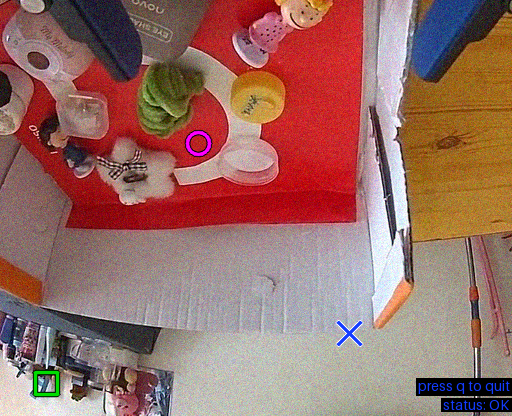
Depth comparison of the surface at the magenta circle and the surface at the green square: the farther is the surface at the green square.
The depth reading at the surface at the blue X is 113 centimetres.
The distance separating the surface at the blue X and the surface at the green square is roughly 122 centimetres.
